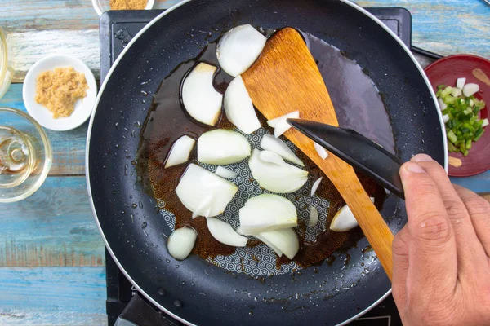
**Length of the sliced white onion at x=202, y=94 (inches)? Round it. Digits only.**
2

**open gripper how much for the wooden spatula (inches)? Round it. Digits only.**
3

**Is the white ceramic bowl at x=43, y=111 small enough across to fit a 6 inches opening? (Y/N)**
Y

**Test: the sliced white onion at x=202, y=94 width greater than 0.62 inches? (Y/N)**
Y

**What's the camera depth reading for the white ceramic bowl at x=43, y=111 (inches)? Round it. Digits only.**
17

